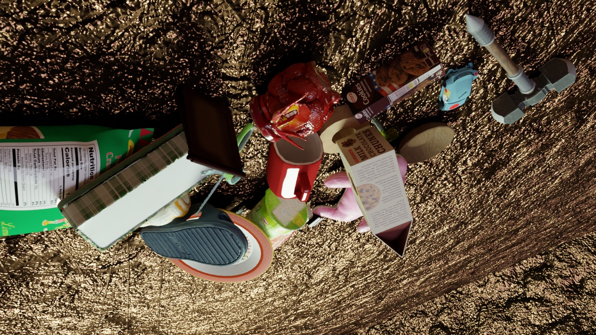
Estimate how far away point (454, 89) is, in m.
0.720
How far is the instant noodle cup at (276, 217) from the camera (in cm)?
84.3
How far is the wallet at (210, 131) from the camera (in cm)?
55.1
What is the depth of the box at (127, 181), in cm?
58.0
